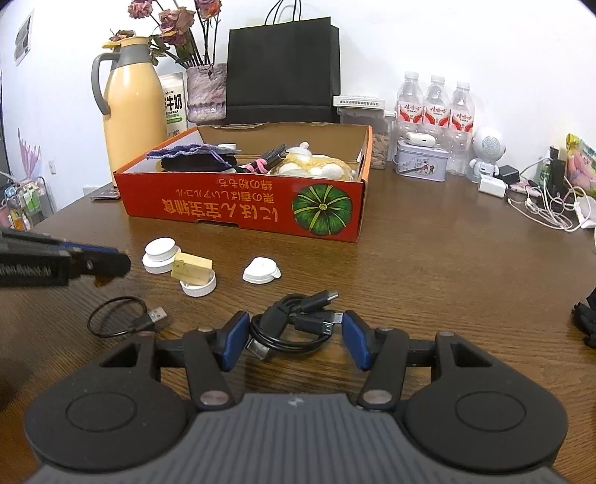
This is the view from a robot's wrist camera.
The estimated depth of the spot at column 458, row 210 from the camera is 0.371 m.
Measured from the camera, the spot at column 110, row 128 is 0.407 m away.
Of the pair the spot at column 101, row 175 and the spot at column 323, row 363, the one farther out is the spot at column 101, row 175.
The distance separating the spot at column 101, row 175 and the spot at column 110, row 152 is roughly 0.754 m.
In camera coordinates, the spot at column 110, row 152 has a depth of 0.436 m.
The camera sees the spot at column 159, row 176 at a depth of 0.289 m.
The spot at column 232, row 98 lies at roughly 0.565 m from the camera.
